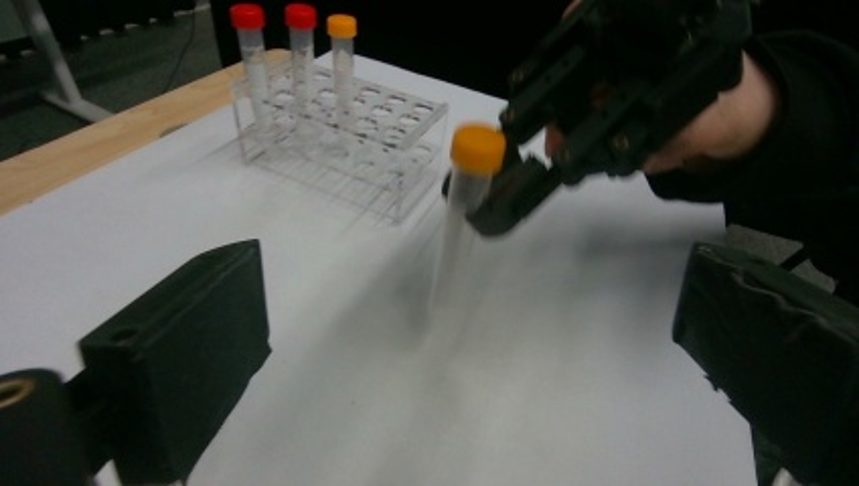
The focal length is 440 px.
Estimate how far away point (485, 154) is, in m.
0.17
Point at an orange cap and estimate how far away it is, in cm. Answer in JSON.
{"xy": [479, 146], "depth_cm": 17.0}
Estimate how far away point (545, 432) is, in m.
0.24
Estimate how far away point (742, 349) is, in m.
0.07
